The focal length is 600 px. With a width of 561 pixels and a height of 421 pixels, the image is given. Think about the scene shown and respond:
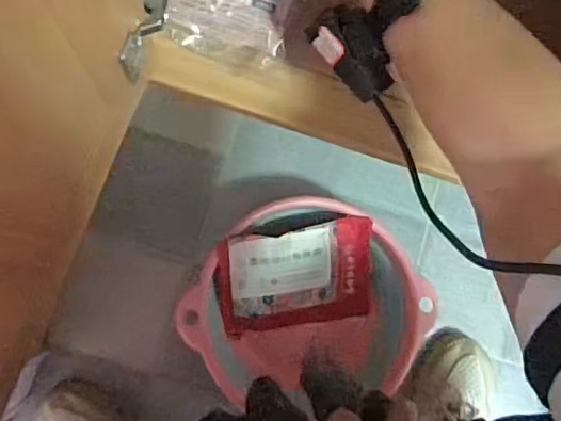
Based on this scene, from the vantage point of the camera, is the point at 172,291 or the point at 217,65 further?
the point at 172,291

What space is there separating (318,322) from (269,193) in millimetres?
189

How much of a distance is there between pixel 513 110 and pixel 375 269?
48.2 centimetres

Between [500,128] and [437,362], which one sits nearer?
[500,128]

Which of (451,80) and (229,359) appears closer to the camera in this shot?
(451,80)

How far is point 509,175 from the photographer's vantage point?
33.1cm

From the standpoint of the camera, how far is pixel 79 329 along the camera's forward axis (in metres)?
0.781

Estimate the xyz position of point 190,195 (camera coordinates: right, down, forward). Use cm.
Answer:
(-12.7, -2.3, 83.2)

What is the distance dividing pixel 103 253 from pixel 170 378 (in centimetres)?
19.0

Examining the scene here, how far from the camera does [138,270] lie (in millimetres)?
817

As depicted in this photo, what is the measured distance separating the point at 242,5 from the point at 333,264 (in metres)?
0.402

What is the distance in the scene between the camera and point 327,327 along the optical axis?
803 mm

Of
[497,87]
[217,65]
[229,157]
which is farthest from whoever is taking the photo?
[229,157]

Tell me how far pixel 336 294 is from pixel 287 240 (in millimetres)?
110

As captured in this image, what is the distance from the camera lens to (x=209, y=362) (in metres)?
0.733

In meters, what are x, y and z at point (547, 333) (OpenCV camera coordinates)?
(0.122, 0.055, 0.284)

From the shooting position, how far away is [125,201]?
2.667 ft

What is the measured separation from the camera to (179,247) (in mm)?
833

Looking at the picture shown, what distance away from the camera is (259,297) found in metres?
0.761

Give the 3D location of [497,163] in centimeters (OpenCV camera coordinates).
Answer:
(12.1, -2.7, 33.7)

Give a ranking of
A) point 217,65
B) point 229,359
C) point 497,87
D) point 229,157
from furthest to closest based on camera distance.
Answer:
1. point 229,157
2. point 229,359
3. point 217,65
4. point 497,87

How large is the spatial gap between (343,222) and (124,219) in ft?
0.975

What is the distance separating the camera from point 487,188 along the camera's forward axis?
1.143 feet
